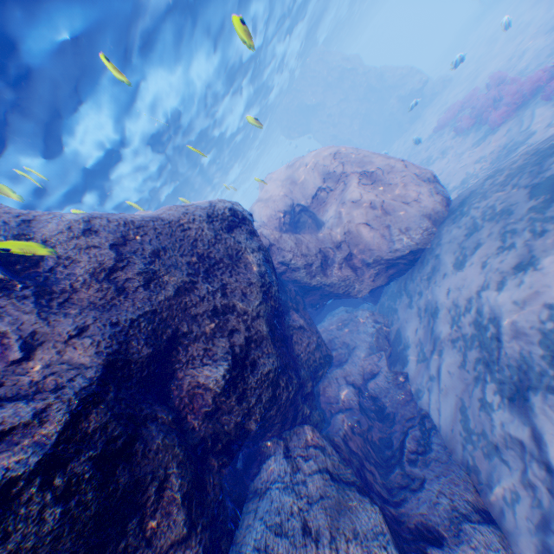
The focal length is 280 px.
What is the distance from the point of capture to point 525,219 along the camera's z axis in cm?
502

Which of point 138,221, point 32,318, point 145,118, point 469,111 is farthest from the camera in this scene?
point 469,111

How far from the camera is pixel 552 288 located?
394cm

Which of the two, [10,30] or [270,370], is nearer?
[270,370]

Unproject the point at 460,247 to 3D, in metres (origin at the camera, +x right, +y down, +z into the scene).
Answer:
(4.22, -0.69, 6.36)

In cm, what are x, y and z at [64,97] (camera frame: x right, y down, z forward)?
(-641, -542, 835)

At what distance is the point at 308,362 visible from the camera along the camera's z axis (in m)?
6.50

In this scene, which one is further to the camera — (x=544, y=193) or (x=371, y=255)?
(x=371, y=255)

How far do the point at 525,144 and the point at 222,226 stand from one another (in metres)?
11.1

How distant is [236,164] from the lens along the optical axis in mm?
33000

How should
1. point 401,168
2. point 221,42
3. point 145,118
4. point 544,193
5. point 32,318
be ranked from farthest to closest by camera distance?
point 221,42
point 145,118
point 401,168
point 544,193
point 32,318

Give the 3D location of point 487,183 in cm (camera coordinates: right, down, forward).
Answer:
(565, -250, 743)

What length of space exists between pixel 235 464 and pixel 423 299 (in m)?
5.75

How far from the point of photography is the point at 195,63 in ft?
42.4

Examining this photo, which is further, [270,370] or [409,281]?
[409,281]

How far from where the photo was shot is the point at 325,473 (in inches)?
174

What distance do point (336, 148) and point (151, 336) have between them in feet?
31.1

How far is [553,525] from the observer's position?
3.29m

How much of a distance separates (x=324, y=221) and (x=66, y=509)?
8.91 metres

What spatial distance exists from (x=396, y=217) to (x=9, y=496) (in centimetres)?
891

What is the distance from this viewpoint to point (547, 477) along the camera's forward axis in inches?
136

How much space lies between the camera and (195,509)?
3.12m

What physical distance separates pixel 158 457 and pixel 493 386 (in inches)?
198
